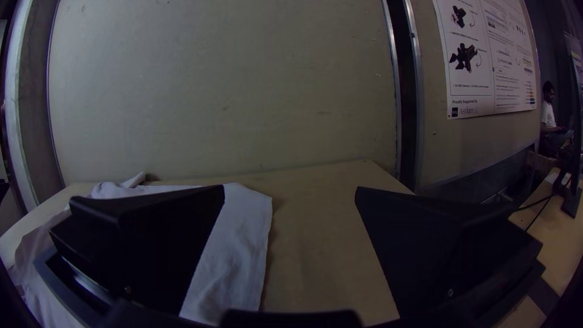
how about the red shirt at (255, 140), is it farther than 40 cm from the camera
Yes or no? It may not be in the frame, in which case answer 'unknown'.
unknown

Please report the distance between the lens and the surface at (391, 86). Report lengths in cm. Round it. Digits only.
55

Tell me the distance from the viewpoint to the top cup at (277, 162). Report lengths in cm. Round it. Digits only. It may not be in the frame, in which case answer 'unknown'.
unknown

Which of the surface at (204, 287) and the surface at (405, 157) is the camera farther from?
surface at (405, 157)

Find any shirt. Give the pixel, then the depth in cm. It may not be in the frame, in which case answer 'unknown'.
(243, 243), 27 cm

